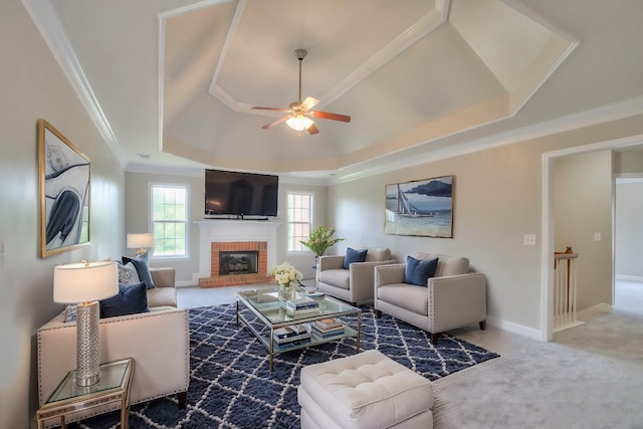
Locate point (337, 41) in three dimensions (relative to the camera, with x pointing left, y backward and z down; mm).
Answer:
(-169, -3355, -1871)

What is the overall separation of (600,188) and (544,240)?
203cm

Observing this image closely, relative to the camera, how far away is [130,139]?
411 cm

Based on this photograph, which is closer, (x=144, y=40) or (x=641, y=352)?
(x=144, y=40)

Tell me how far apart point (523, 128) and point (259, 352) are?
12.6 feet

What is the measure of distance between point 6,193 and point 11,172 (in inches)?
4.8

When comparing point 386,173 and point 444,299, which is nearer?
point 444,299

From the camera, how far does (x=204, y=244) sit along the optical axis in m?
6.36

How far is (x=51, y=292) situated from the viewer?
218cm

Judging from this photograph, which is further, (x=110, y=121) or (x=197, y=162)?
(x=197, y=162)

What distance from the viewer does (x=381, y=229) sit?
19.4 ft

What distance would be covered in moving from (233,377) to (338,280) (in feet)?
8.61

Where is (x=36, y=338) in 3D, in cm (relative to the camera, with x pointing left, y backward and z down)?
(172, -188, 75)

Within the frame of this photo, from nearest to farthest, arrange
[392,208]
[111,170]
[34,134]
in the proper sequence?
[34,134]
[111,170]
[392,208]

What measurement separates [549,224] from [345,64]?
3.02 m

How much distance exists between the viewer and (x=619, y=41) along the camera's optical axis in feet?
7.02

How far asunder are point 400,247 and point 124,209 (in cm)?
501

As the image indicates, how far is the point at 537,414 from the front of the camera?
2.16 metres

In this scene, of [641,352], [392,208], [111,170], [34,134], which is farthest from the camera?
[392,208]

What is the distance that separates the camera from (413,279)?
4.25m

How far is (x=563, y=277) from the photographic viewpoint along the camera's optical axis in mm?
4113

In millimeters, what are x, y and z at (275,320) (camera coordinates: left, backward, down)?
(422, -2863, 984)

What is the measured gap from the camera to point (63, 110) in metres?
2.30
